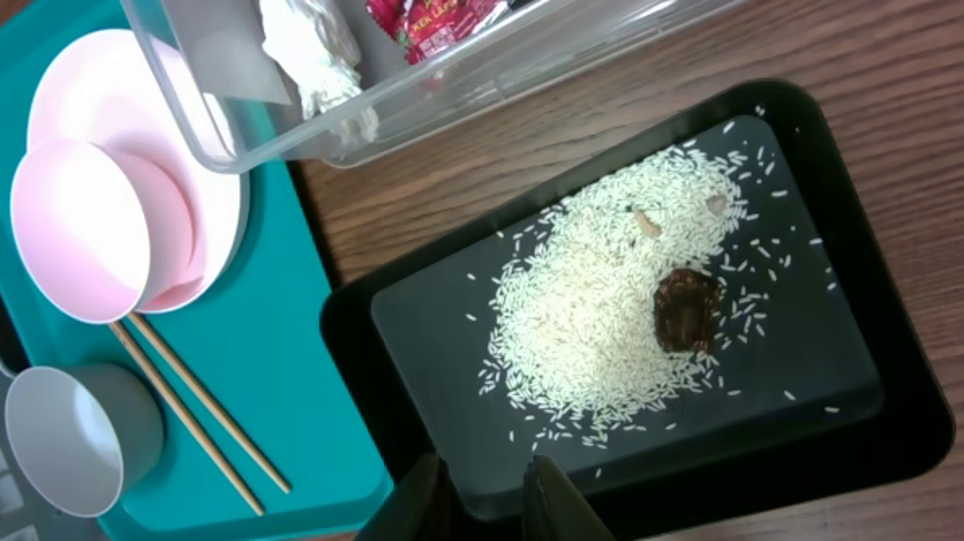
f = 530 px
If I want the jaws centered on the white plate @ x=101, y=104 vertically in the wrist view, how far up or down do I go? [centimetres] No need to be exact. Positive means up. +4
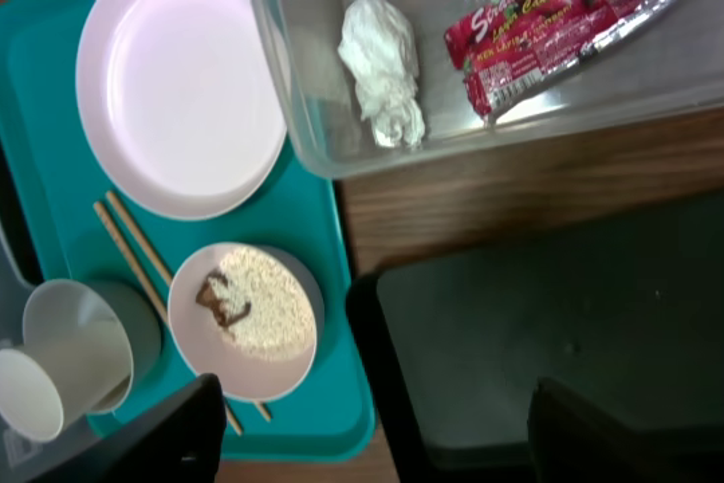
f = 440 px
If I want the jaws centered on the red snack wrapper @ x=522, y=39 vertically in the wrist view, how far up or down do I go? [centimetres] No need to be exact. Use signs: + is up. +7
